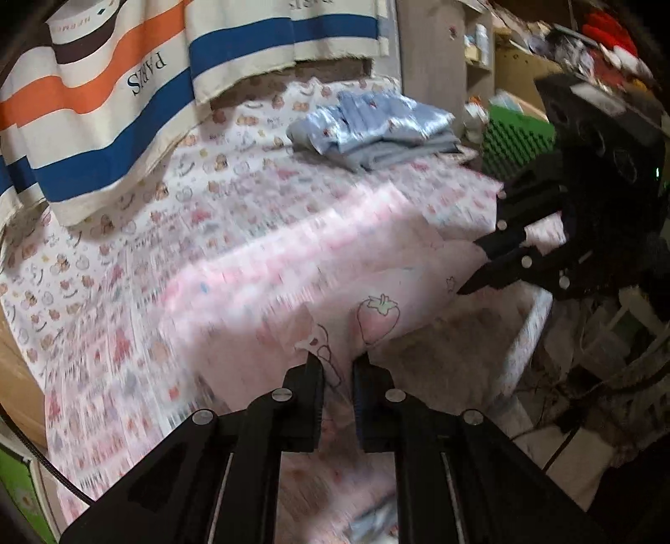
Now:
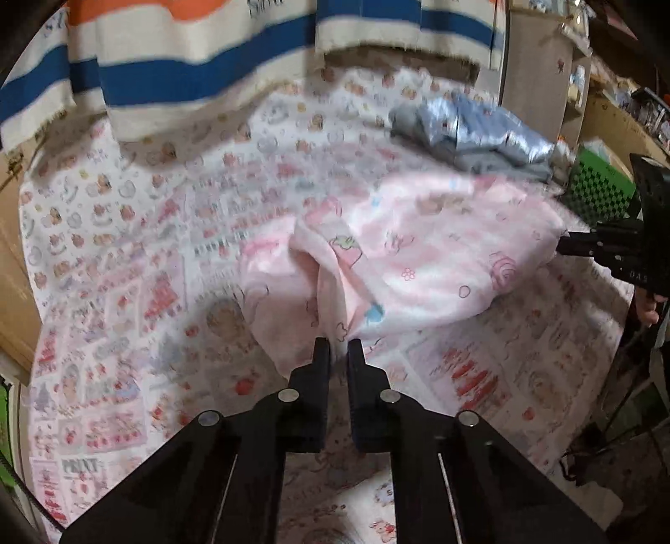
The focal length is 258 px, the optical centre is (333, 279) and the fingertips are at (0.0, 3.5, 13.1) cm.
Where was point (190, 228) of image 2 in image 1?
[132, 286]
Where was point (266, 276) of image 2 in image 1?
[177, 316]
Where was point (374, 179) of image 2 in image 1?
[266, 204]
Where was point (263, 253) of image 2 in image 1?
[172, 299]
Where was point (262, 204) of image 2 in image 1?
[179, 254]
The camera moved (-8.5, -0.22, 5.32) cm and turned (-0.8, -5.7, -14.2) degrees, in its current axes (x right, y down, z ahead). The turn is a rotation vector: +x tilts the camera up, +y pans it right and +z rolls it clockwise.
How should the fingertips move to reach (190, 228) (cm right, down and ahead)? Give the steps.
Match in image 1: (132, 286)
Lens distortion: too large to triangulate
Depth by eye ~ 24.2 cm
Right of the camera ~ -15.4 cm
Down from the camera ~ -5.5 cm
Offset = (right, down, depth) - fingertips = (-15.4, -5.5, 24.2) - (0.0, 3.5, 13.1) = (-15.4, -9.0, 11.1) cm
Between the fingers? no
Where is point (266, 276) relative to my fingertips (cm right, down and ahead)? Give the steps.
Match in image 1: (177, 316)
Lens distortion: too large to triangulate
Depth by eye ~ 16.5 cm
Right of the camera = (x - centre x) * depth / focal length = (266 - 333) * 16.5 / 258 = -4.3 cm
Down from the camera = (y - centre y) * depth / focal length = (276 - 279) * 16.5 / 258 = -0.2 cm
Offset = (right, down, depth) - fingertips = (-4.3, -0.2, 16.5) - (0.0, 3.5, 13.1) = (-4.3, -3.7, 3.4) cm
Between the fingers? no
